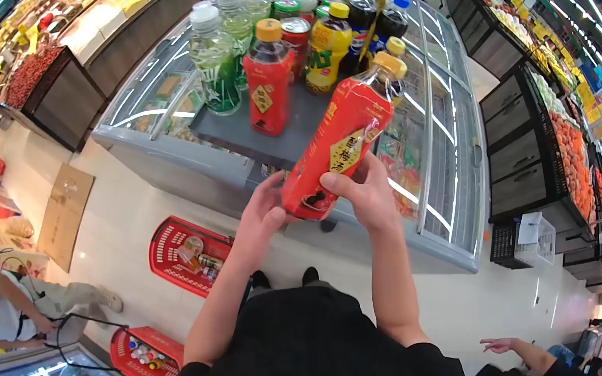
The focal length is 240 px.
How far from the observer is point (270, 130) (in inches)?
15.66

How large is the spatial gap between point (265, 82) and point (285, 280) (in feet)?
4.039

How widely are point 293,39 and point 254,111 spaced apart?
15.0 cm

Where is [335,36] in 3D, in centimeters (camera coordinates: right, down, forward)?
(5.7, -24.4, 32.2)

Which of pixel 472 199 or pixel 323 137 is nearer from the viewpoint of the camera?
pixel 323 137

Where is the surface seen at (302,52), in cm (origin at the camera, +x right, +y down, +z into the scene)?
(0.6, -26.0, 40.3)

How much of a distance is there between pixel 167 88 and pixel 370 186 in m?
1.149

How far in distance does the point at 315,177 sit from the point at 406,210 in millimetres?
1107

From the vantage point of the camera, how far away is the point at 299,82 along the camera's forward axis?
459mm

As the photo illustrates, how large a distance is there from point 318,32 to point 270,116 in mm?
167

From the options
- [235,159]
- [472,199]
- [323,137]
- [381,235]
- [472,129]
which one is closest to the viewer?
[323,137]

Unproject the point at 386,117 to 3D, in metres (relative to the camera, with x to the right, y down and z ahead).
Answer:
(0.091, -0.075, 0.232)

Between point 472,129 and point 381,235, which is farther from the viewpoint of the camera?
point 472,129

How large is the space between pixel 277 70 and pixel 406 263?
323 mm

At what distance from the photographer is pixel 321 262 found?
1388 millimetres

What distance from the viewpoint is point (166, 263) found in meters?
1.105

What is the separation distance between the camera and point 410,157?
58.51 inches

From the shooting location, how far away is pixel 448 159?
1.178 metres

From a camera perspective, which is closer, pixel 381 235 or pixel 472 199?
pixel 381 235

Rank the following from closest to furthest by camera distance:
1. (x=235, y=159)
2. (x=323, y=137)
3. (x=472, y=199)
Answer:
(x=323, y=137) → (x=235, y=159) → (x=472, y=199)

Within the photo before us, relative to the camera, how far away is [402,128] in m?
1.558

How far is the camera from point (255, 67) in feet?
0.897

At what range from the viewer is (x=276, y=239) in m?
1.404
